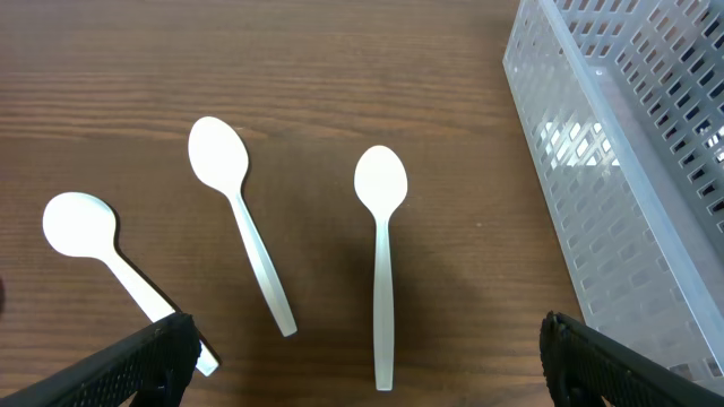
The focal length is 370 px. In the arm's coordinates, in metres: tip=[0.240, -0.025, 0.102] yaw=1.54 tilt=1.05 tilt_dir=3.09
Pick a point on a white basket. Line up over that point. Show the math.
White basket: at (612, 61)
Going straight down, the gripper lands at: (351, 392)
Offset right in the picture ≈ 0.235 m
Offset up in the picture ≈ 0.277 m
Picture right, in the arm's axes = (cos(yaw), sin(yaw)) = (cos(1.54), sin(1.54)) = (0.031, 1.000)
Picture up, in the arm's axes = (-sin(yaw), cos(yaw)) = (-1.000, 0.031)
Move = offset right × picture right + offset up × picture up = 0.235 × (0.031, 1.000) + 0.277 × (-1.000, 0.031) = (-0.270, 0.244) m
Target = tip + move = (0.240, -0.025) + (-0.270, 0.244) = (-0.030, 0.219) m
Distance to move = √((-0.270)² + 0.244²) = 0.364 m
Lined up before the move (within 0.02 m)? 0.364 ≥ 0.02, so no
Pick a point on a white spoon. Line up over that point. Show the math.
White spoon: at (79, 218)
Going straight down, the gripper lands at: (351, 392)
Offset right in the picture ≈ -0.178 m
Offset up in the picture ≈ 0.097 m
Picture right, in the arm's axes = (cos(yaw), sin(yaw)) = (cos(1.54), sin(1.54)) = (0.031, 1.000)
Picture up, in the arm's axes = (-sin(yaw), cos(yaw)) = (-1.000, 0.031)
Move = offset right × picture right + offset up × picture up = -0.178 × (0.031, 1.000) + 0.097 × (-1.000, 0.031) = (-0.103, -0.175) m
Target = tip + move = (0.240, -0.025) + (-0.103, -0.175) = (0.137, -0.200) m
Distance to move = √((-0.103)² + (-0.175)²) = 0.203 m
Lined up before the move (within 0.02 m)? 0.203 ≥ 0.02, so no
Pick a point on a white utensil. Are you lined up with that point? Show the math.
White utensil: at (217, 152)
Going straight down, the gripper lands at: (351, 392)
Offset right in the picture ≈ -0.101 m
Offset up in the picture ≈ 0.152 m
Picture right, in the arm's axes = (cos(yaw), sin(yaw)) = (cos(1.54), sin(1.54)) = (0.031, 1.000)
Picture up, in the arm's axes = (-sin(yaw), cos(yaw)) = (-1.000, 0.031)
Move = offset right × picture right + offset up × picture up = -0.101 × (0.031, 1.000) + 0.152 × (-1.000, 0.031) = (-0.155, -0.096) m
Target = tip + move = (0.240, -0.025) + (-0.155, -0.096) = (0.085, -0.121) m
Distance to move = √((-0.155)² + (-0.096)²) = 0.182 m
Lined up (within 0.02 m)? 0.182 ≥ 0.02, so no
